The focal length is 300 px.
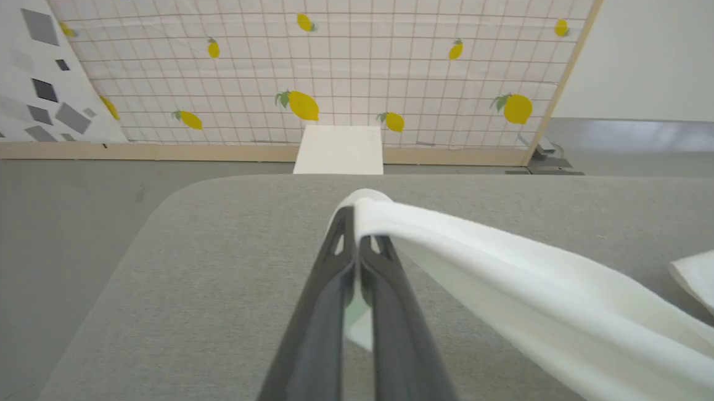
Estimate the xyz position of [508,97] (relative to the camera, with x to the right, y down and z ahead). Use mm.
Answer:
(402, -275, 809)

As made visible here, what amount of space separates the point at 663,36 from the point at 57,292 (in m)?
1.74

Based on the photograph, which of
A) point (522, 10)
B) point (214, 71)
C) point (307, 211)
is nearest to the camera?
point (307, 211)

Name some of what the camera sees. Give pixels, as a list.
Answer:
- garment [539,303]

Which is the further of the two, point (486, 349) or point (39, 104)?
point (39, 104)

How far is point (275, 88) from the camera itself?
79.3 cm

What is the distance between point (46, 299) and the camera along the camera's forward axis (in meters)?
0.63

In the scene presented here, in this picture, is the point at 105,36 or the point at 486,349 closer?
the point at 486,349

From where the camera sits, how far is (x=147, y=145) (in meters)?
0.94

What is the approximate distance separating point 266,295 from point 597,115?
124.2cm

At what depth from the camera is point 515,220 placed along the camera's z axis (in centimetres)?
33.4

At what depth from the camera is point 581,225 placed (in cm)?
32.9

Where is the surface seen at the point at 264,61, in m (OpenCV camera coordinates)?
(-0.232, -0.351, 0.742)

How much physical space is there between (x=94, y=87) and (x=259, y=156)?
0.48 m

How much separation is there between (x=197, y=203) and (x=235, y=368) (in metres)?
0.22

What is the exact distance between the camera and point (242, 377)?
0.22 m

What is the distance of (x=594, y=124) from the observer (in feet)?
3.68

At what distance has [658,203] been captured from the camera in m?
0.36
